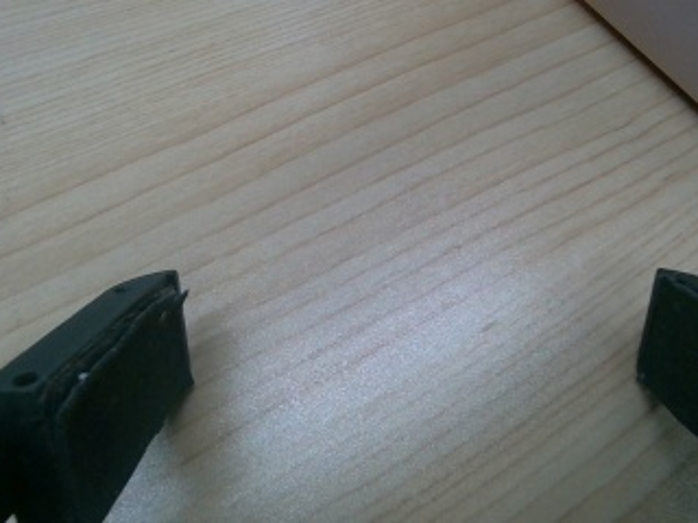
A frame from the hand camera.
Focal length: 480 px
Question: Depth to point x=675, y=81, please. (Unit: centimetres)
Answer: 13.3 cm

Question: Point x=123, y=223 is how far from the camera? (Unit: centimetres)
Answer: 12.0 cm

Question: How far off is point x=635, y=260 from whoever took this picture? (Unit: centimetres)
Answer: 11.2 cm

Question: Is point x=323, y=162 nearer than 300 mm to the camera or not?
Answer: yep

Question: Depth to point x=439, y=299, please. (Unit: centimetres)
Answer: 11.0 cm

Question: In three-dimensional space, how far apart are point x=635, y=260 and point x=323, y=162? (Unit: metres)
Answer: 0.082 m

